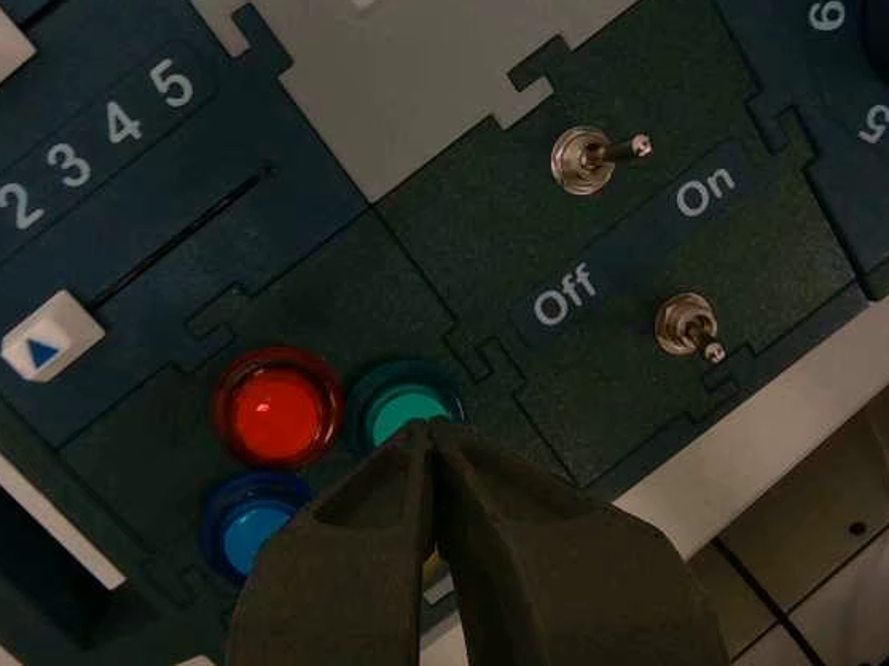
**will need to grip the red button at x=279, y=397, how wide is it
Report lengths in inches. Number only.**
1.2

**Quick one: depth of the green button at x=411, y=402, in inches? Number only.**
6.8

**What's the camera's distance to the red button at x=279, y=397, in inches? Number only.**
6.6

